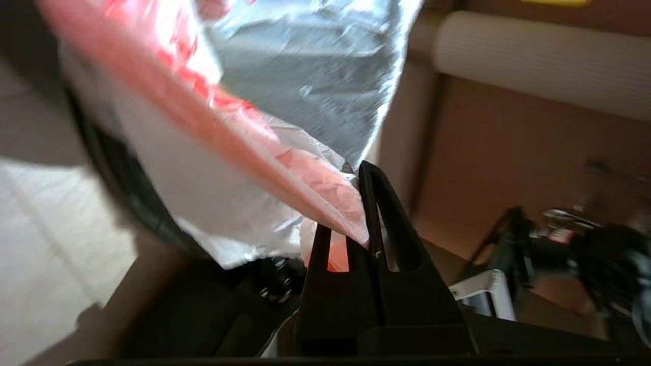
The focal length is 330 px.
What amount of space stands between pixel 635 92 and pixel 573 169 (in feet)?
1.44

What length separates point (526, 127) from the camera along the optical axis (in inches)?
40.63

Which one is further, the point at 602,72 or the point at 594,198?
the point at 594,198

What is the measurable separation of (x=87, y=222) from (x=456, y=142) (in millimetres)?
1142

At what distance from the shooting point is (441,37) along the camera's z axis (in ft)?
2.60

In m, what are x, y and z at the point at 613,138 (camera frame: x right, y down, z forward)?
(0.794, -0.133, 0.892)

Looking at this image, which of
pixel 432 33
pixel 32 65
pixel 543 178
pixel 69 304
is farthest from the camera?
pixel 543 178

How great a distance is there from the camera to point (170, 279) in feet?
1.78

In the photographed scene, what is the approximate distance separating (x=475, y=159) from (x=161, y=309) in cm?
109.3

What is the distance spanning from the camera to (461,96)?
112.6 cm

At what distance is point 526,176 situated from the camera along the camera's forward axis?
3.610ft

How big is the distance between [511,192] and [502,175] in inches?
2.83

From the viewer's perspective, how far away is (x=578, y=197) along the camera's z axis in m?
1.02

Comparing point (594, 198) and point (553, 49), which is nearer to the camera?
point (553, 49)

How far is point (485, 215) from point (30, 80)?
1.34 meters

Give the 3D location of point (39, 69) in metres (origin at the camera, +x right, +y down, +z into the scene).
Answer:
(-0.267, -0.111, 0.316)

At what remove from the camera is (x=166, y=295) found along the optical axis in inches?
21.41

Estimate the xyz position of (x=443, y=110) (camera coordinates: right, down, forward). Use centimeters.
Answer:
(43.4, -27.6, 118.7)

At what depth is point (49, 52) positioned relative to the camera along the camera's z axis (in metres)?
0.32

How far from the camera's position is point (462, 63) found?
0.80 metres

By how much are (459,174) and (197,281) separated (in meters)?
1.05

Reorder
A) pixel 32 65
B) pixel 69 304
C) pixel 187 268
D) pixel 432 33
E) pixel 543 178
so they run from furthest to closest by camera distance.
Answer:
pixel 543 178 → pixel 432 33 → pixel 187 268 → pixel 69 304 → pixel 32 65

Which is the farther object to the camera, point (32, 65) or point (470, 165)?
point (470, 165)
